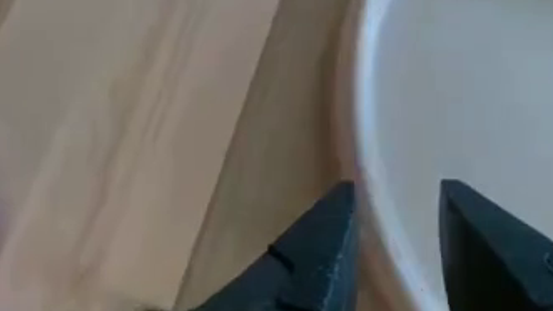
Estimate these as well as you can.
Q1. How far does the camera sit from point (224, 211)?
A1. 15 centimeters

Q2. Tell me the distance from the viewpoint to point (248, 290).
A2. 7 centimeters

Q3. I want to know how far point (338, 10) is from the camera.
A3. 16 centimeters

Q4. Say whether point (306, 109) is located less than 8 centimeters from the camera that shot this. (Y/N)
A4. N

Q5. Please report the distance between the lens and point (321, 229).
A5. 8 centimeters

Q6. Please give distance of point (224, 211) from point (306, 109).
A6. 4 centimeters

